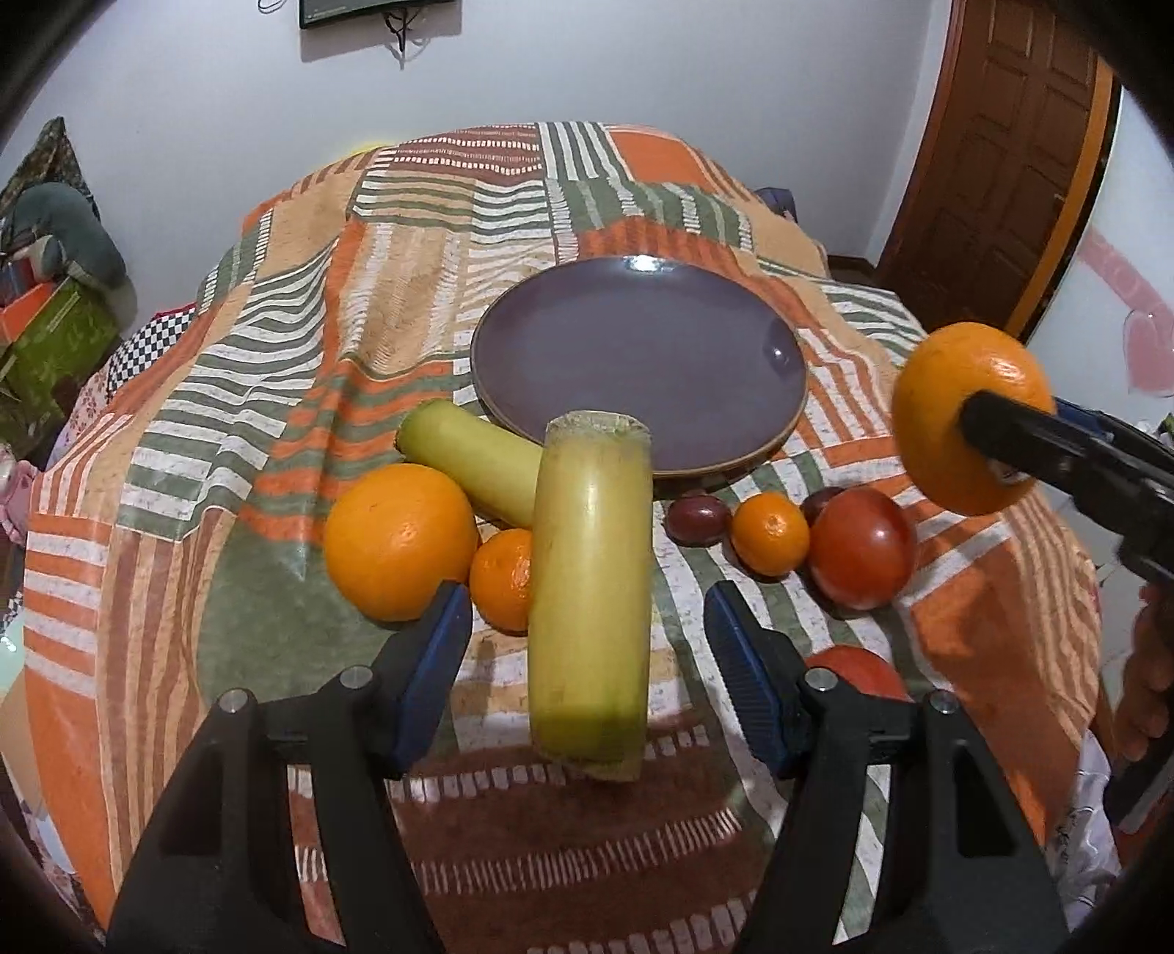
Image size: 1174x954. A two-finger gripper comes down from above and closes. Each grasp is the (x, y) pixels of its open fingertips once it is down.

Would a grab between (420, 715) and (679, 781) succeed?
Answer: No

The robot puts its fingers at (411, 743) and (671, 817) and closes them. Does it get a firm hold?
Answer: No

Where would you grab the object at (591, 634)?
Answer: [[500, 613], [680, 621]]

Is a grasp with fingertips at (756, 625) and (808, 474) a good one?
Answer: Yes

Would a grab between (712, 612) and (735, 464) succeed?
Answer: No

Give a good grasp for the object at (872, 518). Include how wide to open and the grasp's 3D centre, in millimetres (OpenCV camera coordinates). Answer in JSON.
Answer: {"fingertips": [[798, 636], [834, 473]], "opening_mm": 89, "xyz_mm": [98, 30, 172]}

